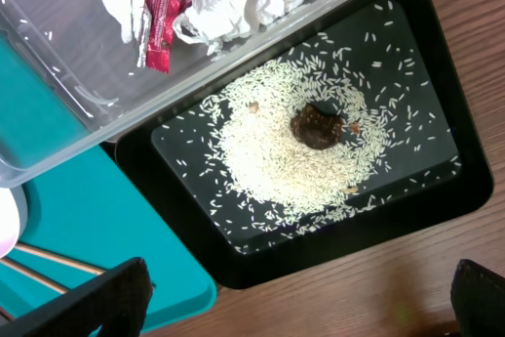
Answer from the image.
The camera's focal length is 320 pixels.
Input: Lateral offset, tool tip to the black tray seen at (426,206)?
A: right: 114 mm
B: left: 114 mm
Output: A
Input: Give the depth of the red-and-white wrapper seen at (162,0) relative to the camera.
A: 72 mm
B: 124 mm
C: 214 mm
Output: C
Input: What distance is the black tray seen at (426,206) from the camera at?
A: 285 mm
B: 140 mm
C: 34 mm
D: 69 mm
Output: A
Input: How far do I need to slide sideways to line up with the red-and-white wrapper seen at (162,0)?
A: left: 95 mm
B: right: 95 mm
Output: A
